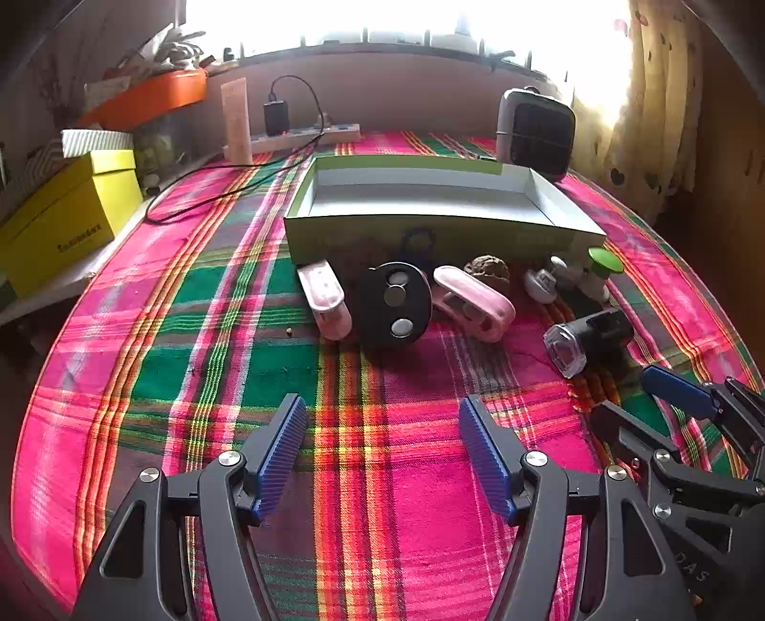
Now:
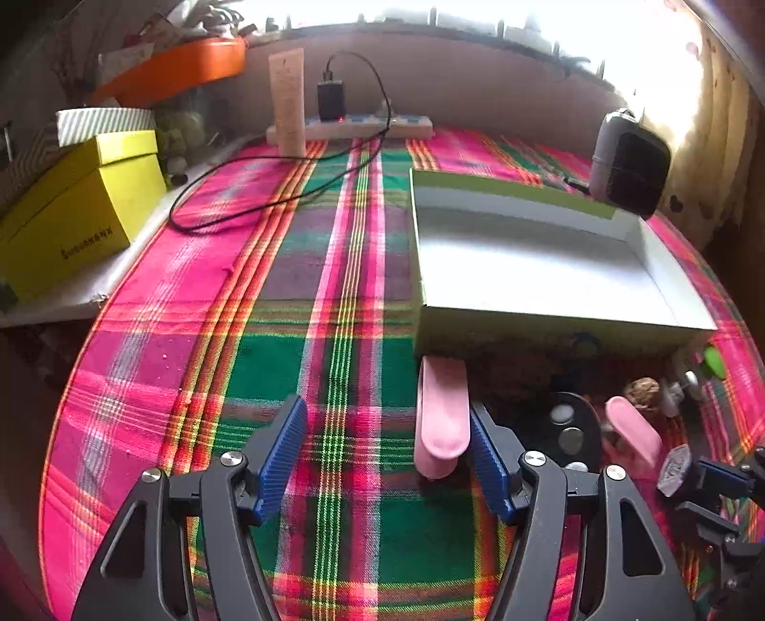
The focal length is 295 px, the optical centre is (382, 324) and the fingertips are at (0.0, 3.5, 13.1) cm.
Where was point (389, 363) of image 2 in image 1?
[278, 270]
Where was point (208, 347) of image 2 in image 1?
[166, 281]
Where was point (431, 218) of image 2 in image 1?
[333, 191]
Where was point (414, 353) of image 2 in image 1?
[292, 261]
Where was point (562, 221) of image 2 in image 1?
[459, 183]
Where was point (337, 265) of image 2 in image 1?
[257, 226]
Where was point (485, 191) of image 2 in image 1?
[382, 166]
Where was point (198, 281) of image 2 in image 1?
[164, 248]
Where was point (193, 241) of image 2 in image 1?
[163, 228]
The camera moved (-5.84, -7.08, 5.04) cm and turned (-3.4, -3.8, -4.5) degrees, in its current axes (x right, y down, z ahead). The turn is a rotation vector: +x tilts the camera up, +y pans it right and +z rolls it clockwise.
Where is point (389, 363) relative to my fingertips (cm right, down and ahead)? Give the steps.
In image 1: (278, 270)
Lens distortion: small
With the camera's turn undone = (278, 270) rotated by (3.4, 3.8, 4.5) degrees = (303, 246)
Shift in y = 246 - 363 = -117 px
Pixels from centre = 246 - 324 = -78 px
Depth = (focal length * move down - pixels from centre * move ahead) / shift = (295 * (-7.08) - (-78) * 5.04) / (-117) = (-2088.6 - (-393.12)) / (-117) = -1695.48 / (-117) = 14.5 cm
Right of the camera = (x - centre x) * depth / focal length = (389 - 382) * 14.5 / 295 = 0.3 cm
Down from the camera = (y - centre y) * depth / focal length = (363 - 324) * 14.5 / 295 = 1.9 cm
Offset = (right, down, depth) - fingertips = (0.3, 1.9, 14.5) - (0.0, 3.5, 13.1) = (0.3, -1.6, 1.4) cm
Is that point where the fingertips would close? no
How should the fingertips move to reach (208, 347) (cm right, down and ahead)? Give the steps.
In image 1: (166, 281)
Lens distortion: too large to triangulate
Depth by eye ≈ 14.2 cm
Right of the camera ≈ -9.6 cm
Down from the camera ≈ 1.2 cm
Offset = (right, down, depth) - fingertips = (-9.6, 1.2, 14.2) - (0.0, 3.5, 13.1) = (-9.6, -2.3, 1.1) cm
Is that point where the fingertips would close? no
